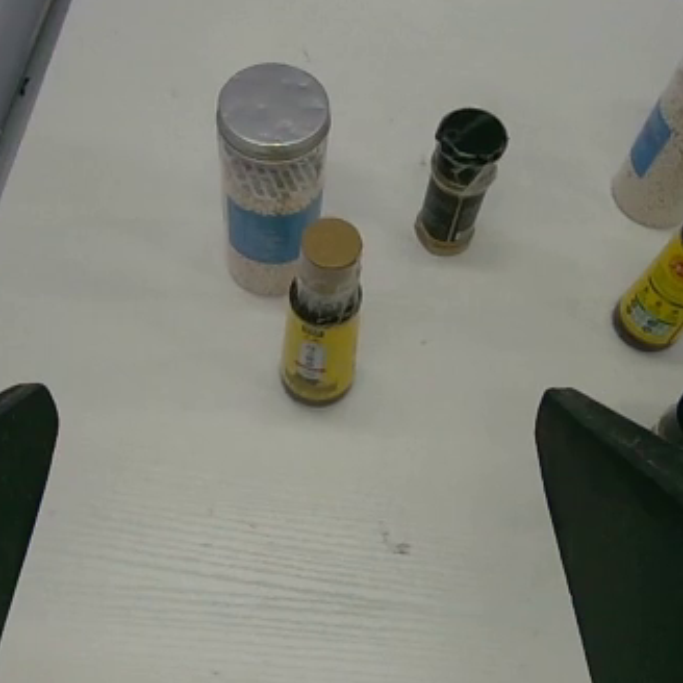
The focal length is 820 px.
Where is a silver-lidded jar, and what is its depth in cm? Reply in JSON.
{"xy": [273, 115], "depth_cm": 40.6}
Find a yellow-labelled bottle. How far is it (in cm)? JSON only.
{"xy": [656, 309], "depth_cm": 48.3}
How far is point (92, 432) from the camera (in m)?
0.474
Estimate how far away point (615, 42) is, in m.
0.659
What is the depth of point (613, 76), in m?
0.640
